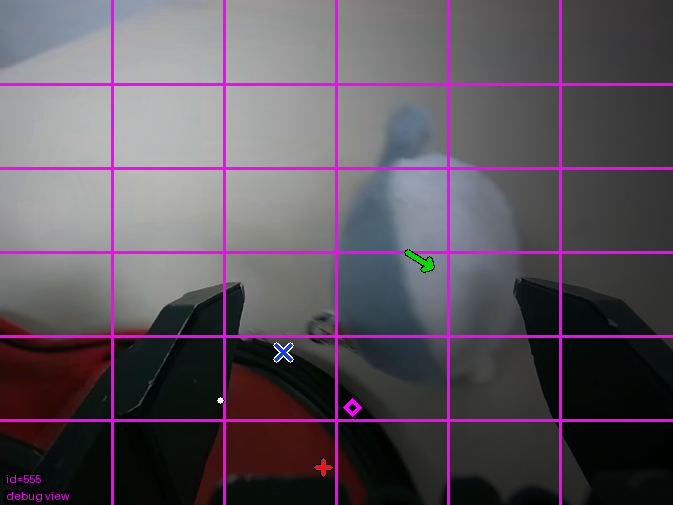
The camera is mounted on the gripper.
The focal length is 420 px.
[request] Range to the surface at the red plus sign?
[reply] Somewhere near 14.1 centimetres.
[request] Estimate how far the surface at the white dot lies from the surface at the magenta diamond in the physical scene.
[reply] Around 7.6 centimetres.
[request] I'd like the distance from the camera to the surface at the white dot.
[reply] It's roughly 8.4 centimetres from the lens.
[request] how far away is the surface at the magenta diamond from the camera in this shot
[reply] Around 14.9 centimetres.
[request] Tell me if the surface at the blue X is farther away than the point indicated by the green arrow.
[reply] Yes
